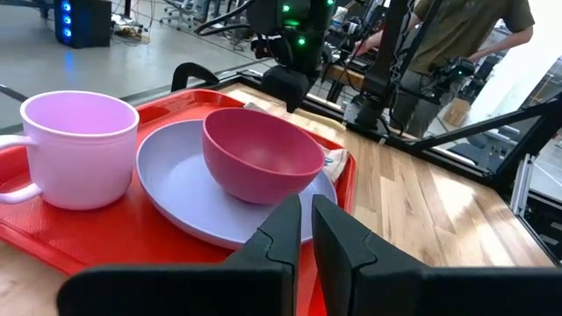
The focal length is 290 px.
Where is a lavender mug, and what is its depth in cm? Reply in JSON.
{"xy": [81, 123], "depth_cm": 28.9}
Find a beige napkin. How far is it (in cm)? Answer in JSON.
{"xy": [336, 156], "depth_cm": 53.2}
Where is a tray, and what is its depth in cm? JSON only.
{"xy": [119, 233], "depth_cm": 26.9}
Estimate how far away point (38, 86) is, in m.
2.056
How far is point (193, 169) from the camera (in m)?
0.382
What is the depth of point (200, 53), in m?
4.057
